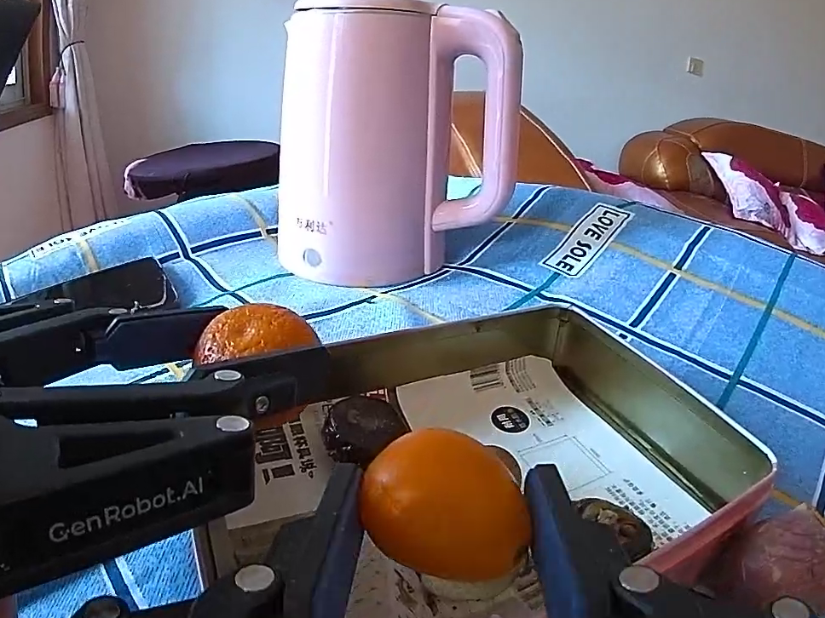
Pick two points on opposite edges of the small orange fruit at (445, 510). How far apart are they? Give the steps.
True size ≈ 3.2 cm
Edge pixels: (417, 572), (477, 441)
Size in pixels = √((477 − 417)² + (572 − 441)²) = 144 px
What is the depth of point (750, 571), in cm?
13.9
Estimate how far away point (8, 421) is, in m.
0.072
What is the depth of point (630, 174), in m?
2.270
